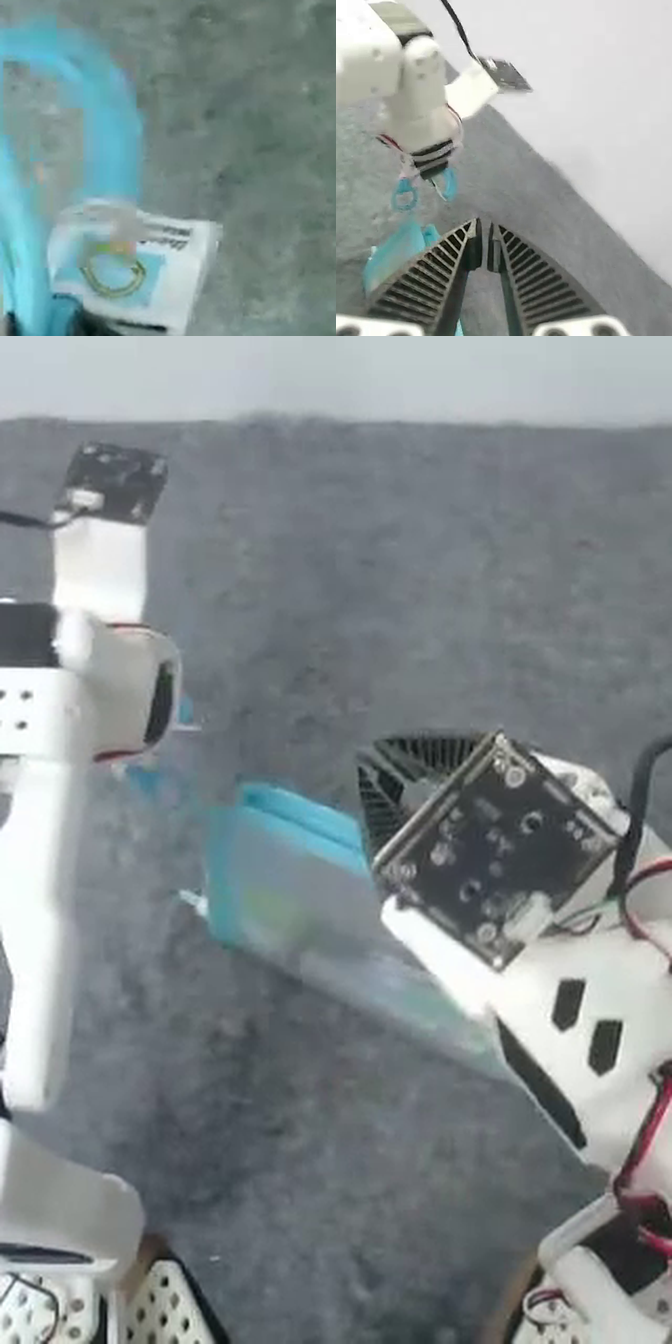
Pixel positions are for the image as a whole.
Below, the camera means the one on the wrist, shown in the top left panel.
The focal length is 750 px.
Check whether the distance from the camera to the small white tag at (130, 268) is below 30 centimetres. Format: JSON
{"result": true}

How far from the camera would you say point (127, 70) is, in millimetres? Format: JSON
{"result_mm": 203}

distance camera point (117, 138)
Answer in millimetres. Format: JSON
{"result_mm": 148}

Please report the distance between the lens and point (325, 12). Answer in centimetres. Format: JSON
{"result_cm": 20.4}

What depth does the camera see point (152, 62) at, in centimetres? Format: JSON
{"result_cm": 20.3}

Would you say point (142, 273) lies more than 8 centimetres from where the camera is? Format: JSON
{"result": true}

